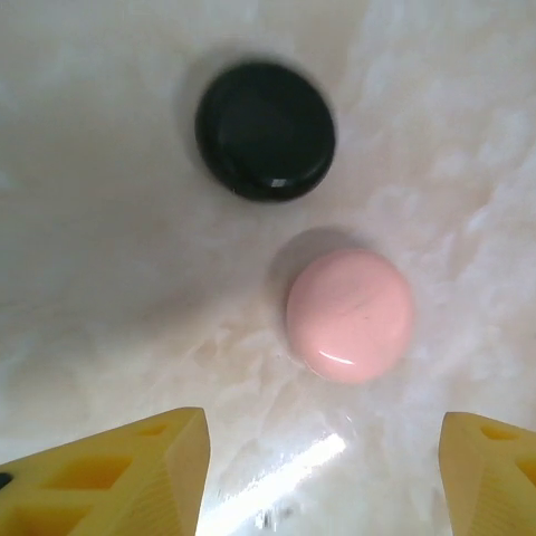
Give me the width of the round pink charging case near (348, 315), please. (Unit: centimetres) 4.8 centimetres
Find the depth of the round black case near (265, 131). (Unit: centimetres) 14.3 centimetres
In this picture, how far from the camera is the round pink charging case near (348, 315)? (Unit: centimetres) 15.3 centimetres
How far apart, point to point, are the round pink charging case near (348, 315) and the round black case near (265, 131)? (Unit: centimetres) 6.8 centimetres
